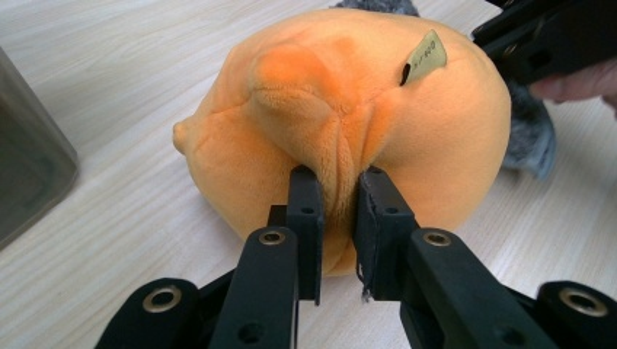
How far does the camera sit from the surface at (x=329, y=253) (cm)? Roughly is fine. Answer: Roughly 10 cm from the viewpoint.
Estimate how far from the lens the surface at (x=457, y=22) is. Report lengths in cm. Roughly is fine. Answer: Looks like 31 cm.
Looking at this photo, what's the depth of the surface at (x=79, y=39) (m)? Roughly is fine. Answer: 0.25 m.
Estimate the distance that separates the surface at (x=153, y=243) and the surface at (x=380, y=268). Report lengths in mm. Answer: Approximately 137 mm.
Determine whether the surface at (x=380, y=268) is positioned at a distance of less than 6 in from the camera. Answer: Yes.
